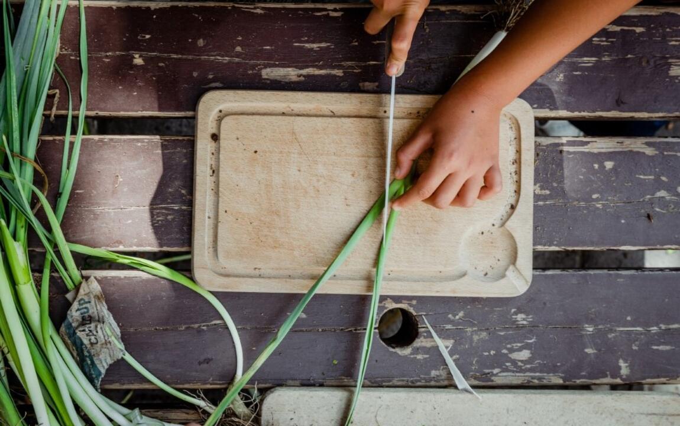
[request] Tell me if the torn paper label near (x=91, y=333) would slide into a 120 millimeters opening without touching the sides.
[reply] yes
[request] How much length does the white knife blade near (x=389, y=157) have?
[reply] 157 millimeters
[request] How far do you reckon the torn paper label near (x=91, y=333) is from the white knife blade near (x=389, y=157)?
[reply] 327 millimeters
